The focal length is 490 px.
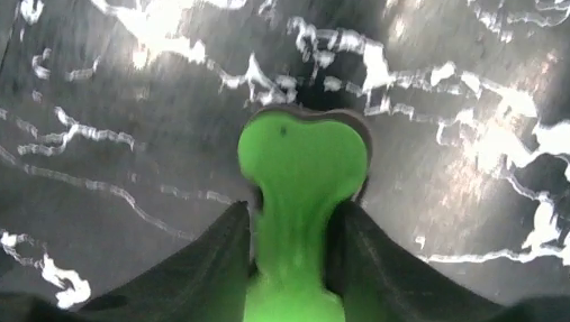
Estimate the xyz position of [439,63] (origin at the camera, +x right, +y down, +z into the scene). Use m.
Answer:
(0.048, -0.030, 0.149)

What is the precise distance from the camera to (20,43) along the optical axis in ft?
0.515

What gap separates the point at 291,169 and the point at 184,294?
58 millimetres

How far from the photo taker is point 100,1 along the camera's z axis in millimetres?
150

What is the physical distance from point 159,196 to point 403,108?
9.1cm

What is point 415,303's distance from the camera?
7.3 centimetres

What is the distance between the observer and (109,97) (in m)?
0.162

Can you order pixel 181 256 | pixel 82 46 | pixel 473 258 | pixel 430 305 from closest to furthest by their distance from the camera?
pixel 430 305 → pixel 181 256 → pixel 82 46 → pixel 473 258

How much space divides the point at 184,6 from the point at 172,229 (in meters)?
0.081

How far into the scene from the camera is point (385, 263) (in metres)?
0.095

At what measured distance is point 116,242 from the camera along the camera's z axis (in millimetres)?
186

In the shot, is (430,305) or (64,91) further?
(64,91)

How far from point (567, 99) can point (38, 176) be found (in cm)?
18.2

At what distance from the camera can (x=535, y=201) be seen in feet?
0.544

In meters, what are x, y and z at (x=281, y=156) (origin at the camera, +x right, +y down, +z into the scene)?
(-0.001, -0.001, 0.130)

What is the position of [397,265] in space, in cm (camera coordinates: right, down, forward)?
(2.2, 2.0, 9.4)

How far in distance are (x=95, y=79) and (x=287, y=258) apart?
0.087 m

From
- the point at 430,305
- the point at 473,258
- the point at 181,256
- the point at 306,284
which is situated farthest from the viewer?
the point at 473,258

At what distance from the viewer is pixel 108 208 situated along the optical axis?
0.591 ft

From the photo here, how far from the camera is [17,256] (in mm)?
192

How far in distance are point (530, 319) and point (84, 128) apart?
160 millimetres

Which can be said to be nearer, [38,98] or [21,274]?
[38,98]
